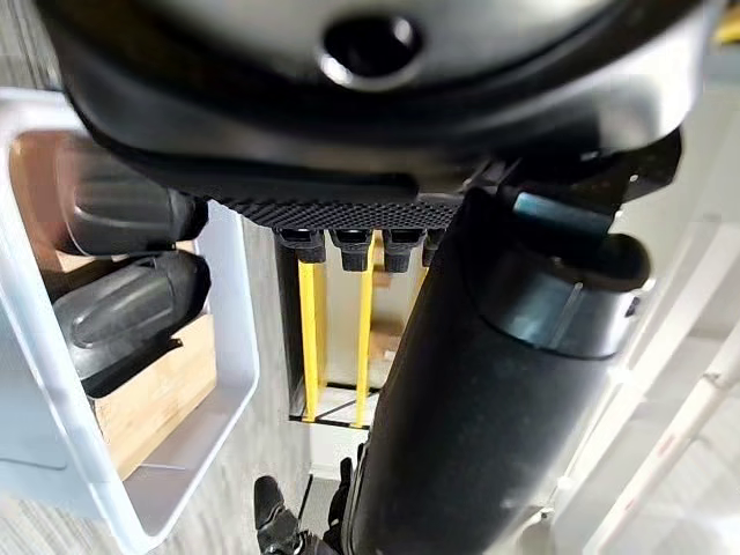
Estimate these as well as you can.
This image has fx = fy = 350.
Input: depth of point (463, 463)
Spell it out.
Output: eight centimetres
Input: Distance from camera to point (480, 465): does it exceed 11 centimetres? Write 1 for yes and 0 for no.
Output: 0
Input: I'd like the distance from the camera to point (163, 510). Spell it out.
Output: fifty-two centimetres
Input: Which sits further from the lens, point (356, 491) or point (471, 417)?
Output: point (356, 491)
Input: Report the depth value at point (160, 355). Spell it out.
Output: fifty-seven centimetres
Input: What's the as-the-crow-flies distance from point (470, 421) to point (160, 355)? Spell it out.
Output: sixty-three centimetres
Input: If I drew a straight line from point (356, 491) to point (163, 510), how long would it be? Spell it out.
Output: fifty-eight centimetres
